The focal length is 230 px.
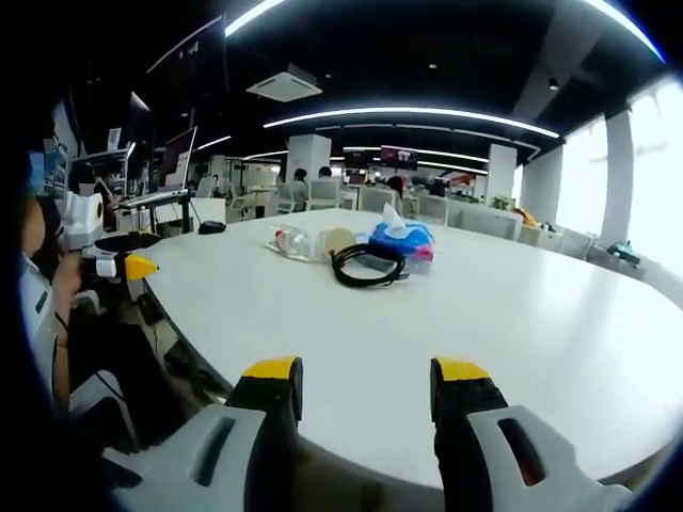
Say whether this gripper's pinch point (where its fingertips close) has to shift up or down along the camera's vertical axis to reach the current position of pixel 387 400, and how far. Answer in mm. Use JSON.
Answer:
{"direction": "down", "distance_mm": 58}

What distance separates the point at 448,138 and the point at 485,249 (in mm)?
5332

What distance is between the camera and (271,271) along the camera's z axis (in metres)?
0.39

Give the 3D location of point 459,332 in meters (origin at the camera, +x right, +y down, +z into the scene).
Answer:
(0.126, 0.090, 0.255)

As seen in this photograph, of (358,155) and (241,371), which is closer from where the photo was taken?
(241,371)

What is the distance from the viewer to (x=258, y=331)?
22.5cm

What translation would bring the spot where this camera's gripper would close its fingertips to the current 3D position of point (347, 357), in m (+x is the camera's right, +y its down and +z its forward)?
(-0.023, 0.039, 0.078)

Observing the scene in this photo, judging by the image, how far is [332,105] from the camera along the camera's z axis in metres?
3.94

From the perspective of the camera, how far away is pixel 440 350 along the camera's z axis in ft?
0.73

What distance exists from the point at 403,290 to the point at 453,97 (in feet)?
15.16

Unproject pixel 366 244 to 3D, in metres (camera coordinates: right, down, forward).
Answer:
(0.015, -0.032, 0.455)

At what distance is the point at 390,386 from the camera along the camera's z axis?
0.17 metres

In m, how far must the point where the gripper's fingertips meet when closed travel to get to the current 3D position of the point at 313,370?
0.09

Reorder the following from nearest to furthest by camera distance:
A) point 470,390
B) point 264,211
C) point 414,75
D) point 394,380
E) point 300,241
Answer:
1. point 470,390
2. point 394,380
3. point 300,241
4. point 414,75
5. point 264,211

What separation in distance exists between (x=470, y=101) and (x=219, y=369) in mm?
4969

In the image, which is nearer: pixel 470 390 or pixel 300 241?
pixel 470 390

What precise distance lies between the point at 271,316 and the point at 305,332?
2.09 inches

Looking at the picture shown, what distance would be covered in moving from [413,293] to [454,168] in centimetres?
568.5

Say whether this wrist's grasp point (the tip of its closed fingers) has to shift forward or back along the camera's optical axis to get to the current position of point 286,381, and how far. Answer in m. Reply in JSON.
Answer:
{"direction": "back", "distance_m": 0.044}

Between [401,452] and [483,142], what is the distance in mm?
6258

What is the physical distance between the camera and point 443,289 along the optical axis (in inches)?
14.90

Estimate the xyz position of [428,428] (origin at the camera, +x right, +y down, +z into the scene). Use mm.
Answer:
(52, 126, 130)

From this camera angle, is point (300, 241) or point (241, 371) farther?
point (300, 241)

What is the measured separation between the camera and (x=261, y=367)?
91mm

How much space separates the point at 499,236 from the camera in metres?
1.15

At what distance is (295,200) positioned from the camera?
3565 mm

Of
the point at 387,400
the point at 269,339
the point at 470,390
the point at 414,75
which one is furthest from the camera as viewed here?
the point at 414,75
